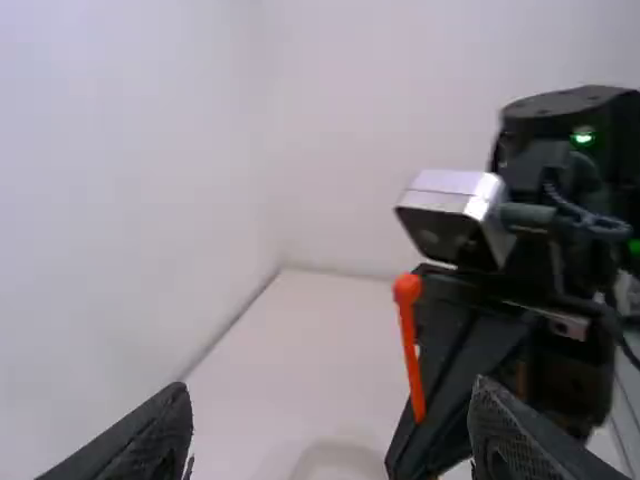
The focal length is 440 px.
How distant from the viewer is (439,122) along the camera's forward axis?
0.880 metres

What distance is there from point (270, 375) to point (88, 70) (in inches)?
20.84

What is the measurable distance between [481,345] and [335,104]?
82.5 centimetres

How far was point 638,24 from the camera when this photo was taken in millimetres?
713

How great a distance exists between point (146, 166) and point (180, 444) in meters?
0.613

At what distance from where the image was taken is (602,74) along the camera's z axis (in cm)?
75.6

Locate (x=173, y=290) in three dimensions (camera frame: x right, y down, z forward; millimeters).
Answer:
(-242, 85, 727)

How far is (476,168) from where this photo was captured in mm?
890

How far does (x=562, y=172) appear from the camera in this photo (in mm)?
184

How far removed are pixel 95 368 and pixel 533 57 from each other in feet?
2.871

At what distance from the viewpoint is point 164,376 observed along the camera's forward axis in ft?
2.378

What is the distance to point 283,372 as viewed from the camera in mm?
762

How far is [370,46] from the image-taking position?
0.868 metres

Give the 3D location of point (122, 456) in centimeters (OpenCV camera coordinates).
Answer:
(-2.9, 3.2, 6.4)

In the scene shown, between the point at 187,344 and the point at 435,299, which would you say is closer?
the point at 435,299

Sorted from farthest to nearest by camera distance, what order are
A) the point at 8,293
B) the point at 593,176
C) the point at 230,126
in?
1. the point at 230,126
2. the point at 8,293
3. the point at 593,176

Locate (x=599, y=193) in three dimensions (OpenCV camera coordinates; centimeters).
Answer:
(14.0, -2.3, 21.4)

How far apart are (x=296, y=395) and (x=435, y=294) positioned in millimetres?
551

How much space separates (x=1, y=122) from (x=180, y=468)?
480 mm

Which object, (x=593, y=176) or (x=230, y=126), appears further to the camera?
(x=230, y=126)

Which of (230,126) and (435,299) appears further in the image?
(230,126)

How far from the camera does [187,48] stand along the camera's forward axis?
0.694 metres

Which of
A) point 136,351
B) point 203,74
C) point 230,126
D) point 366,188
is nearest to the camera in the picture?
point 136,351
